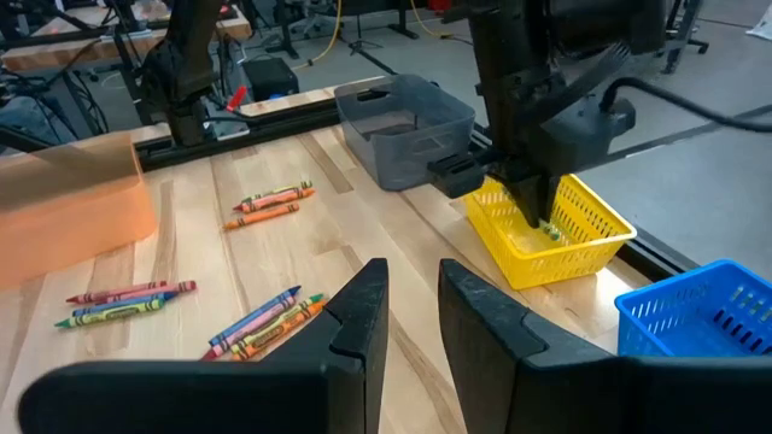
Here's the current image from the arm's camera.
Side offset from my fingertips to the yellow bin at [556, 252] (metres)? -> Best guess: 0.126 metres right.
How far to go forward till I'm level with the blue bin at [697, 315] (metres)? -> 0.173 metres or so.
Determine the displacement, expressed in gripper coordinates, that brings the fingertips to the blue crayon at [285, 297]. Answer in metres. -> Move the gripper 0.105 metres left, 0.141 metres down and 0.217 metres forward.
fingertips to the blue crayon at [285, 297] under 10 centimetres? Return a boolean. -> false
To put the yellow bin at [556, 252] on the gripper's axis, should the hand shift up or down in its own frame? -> To aim directly at the yellow bin at [556, 252], the end effector must shift, in its own frame, down.
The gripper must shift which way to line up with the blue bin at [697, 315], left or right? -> I'd say right.
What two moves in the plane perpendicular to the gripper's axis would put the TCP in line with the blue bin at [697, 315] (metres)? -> To line the gripper up with the blue bin at [697, 315] in its own frame, it should move 0.242 metres right and 0.131 metres down.
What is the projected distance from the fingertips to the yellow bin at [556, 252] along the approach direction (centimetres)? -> About 19.1 centimetres, forward only.
